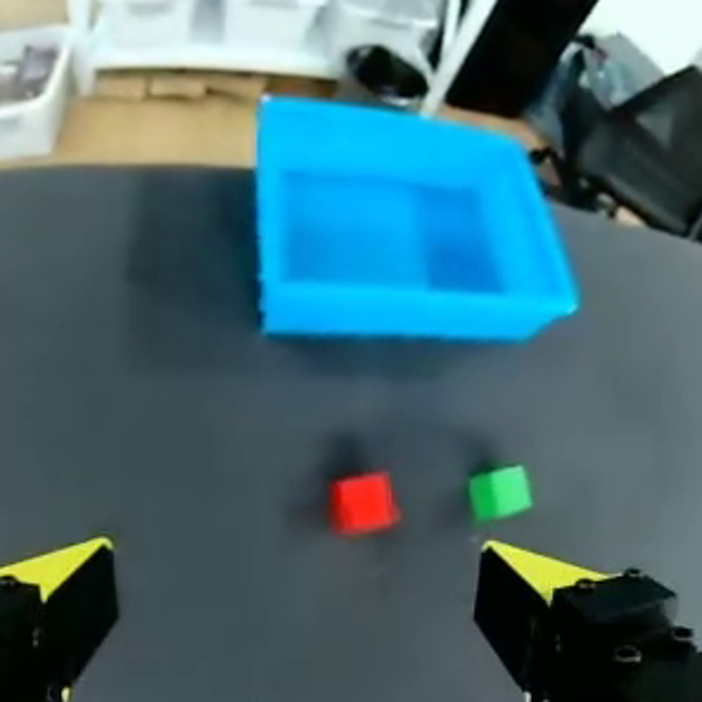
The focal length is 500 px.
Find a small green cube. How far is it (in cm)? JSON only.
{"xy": [499, 494], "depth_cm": 30.6}
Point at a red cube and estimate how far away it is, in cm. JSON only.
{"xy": [361, 496], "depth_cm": 28.8}
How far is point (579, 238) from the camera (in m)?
0.46
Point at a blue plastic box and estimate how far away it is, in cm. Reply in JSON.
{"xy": [404, 224], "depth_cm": 40.1}
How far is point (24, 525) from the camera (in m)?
0.26
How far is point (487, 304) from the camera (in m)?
0.31
